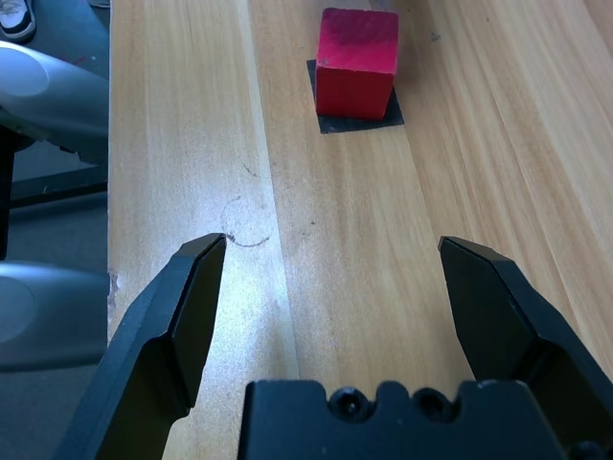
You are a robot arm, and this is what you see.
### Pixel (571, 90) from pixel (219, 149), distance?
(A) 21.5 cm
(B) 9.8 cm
A

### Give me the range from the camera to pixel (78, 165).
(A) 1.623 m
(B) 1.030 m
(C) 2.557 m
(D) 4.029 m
B

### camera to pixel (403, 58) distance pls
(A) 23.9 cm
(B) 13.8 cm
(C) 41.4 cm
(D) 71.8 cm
A

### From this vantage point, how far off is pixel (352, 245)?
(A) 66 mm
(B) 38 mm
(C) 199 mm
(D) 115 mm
C

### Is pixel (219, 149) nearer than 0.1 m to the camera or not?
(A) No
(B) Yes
A

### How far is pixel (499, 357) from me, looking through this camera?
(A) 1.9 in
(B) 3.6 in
B

